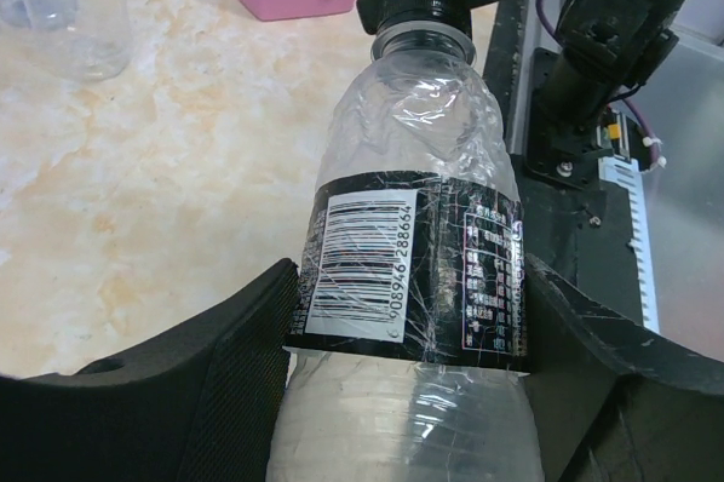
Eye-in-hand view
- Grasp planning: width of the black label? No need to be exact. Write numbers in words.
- Fifty-one millimetres
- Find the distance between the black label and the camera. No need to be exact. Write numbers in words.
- One hundred eight millimetres
